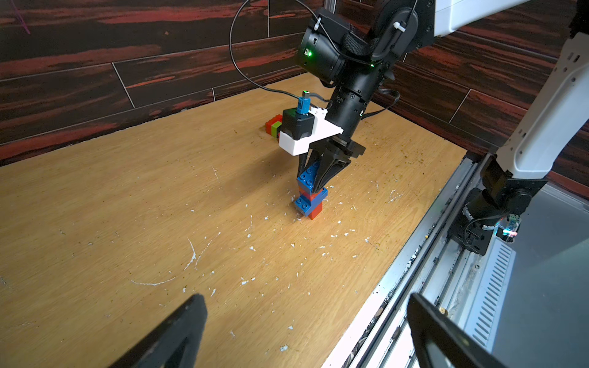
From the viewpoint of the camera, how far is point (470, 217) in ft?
1.513

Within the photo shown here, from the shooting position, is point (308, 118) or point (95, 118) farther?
point (95, 118)

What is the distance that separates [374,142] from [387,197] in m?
0.212

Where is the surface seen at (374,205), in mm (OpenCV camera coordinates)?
(169, 42, 483)

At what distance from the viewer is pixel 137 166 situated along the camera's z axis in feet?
1.548

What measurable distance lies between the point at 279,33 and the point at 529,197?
0.809m

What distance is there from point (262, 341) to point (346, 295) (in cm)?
14.6

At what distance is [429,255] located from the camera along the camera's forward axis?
41.6 cm

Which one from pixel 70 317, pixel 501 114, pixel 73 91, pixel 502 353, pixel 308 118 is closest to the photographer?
pixel 308 118

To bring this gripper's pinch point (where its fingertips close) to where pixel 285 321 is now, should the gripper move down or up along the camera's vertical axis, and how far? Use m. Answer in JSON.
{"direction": "down", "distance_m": 0.143}

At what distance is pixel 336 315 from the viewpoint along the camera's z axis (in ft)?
1.075

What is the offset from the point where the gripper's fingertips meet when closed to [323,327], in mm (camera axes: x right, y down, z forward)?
(33, 152, 220)

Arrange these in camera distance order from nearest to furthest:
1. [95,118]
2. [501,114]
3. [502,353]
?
[502,353] → [95,118] → [501,114]

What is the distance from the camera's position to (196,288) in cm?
32.8

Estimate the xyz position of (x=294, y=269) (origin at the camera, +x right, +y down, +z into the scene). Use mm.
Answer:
(-13, 139, 365)

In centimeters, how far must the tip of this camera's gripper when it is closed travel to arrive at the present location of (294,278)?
27.9

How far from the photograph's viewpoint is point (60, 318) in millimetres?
286

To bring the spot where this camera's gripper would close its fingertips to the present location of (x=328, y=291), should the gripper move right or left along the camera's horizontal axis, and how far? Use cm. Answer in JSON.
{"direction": "right", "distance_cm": 4.5}

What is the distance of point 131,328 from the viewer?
288mm

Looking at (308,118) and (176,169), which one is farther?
(176,169)

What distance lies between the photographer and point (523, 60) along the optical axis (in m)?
0.522

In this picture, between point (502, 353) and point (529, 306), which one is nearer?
point (502, 353)

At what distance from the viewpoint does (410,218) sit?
0.471m

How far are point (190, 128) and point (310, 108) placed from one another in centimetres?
45.0

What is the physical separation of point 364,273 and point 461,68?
2.127ft

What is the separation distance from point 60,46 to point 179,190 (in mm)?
342

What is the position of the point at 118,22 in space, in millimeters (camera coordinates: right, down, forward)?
(-396, -331, 444)
